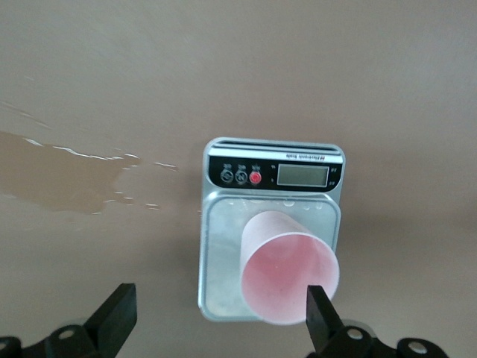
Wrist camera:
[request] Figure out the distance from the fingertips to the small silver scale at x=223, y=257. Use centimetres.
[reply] about 14.1cm
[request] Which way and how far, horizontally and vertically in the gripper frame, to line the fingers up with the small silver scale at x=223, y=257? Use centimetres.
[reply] 0.8cm to the left / 2.9cm down
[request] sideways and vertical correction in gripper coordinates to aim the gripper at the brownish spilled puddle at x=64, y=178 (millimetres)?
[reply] 173mm to the left / 54mm up
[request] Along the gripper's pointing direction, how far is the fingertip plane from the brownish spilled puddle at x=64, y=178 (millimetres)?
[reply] about 139mm
